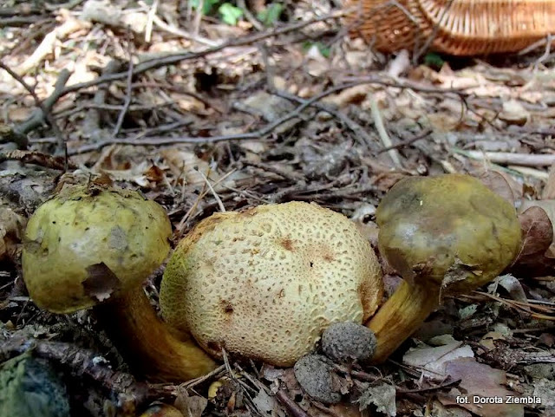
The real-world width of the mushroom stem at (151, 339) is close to 0.017 m.
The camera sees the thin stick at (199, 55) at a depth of 0.501 m.
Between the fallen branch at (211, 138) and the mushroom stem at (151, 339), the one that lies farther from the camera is the fallen branch.
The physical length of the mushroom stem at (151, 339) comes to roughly 0.040 m.
